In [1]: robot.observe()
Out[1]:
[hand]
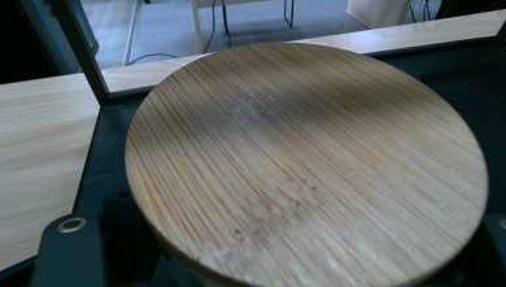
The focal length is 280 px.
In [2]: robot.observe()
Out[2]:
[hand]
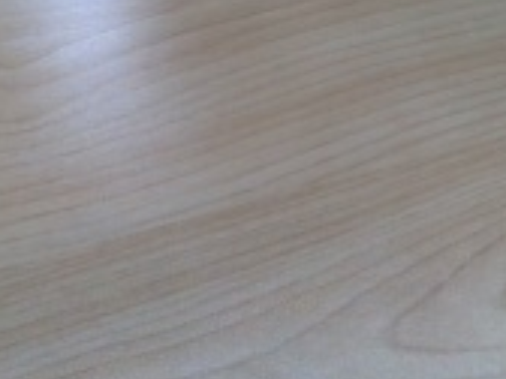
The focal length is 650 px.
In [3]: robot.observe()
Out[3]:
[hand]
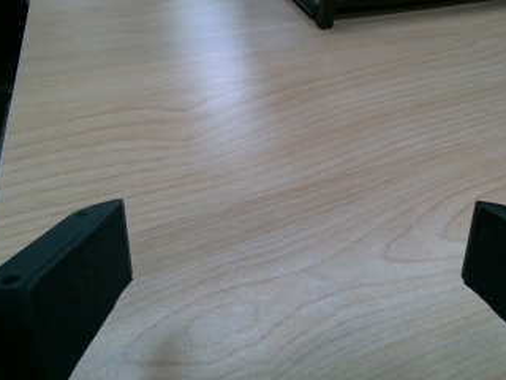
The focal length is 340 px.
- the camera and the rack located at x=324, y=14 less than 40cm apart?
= yes
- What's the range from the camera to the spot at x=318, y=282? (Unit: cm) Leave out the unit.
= 12.6
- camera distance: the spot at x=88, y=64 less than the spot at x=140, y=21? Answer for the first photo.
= yes
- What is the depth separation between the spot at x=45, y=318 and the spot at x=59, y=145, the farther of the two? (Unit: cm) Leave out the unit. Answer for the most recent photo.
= 11.3
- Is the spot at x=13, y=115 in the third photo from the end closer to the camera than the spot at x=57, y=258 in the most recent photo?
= no
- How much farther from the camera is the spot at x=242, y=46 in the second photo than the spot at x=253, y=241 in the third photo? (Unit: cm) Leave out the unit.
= 6.8
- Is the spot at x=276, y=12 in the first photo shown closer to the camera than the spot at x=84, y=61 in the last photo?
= no
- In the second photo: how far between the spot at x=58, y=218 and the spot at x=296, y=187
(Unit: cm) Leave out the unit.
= 6.0
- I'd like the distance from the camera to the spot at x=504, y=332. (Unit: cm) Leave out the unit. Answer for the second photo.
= 14.6
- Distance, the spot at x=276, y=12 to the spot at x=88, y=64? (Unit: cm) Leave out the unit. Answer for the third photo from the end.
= 201.0
